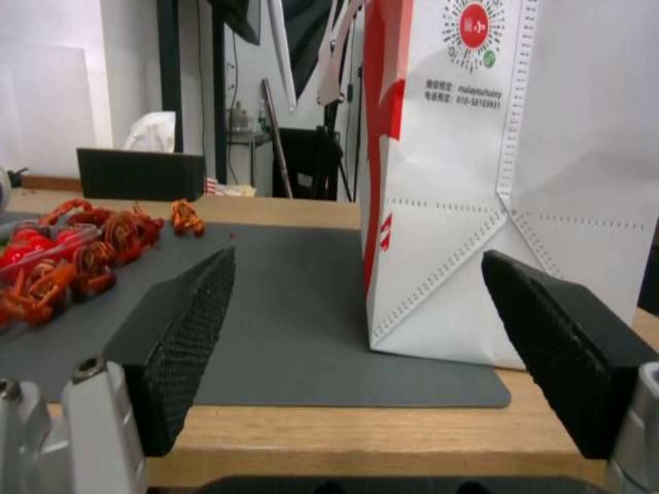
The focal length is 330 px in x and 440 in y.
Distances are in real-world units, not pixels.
Going straight from the spot at pixel (596, 397) to the spot at pixel (529, 350) covers one inch.
Measured in 3D, the distance from the spot at pixel (430, 424) to the spot at pixel (237, 396) is five inches.
Comparing how far the spot at pixel (410, 309) and the spot at pixel (430, 424) are from the camera, the farther is the spot at pixel (410, 309).
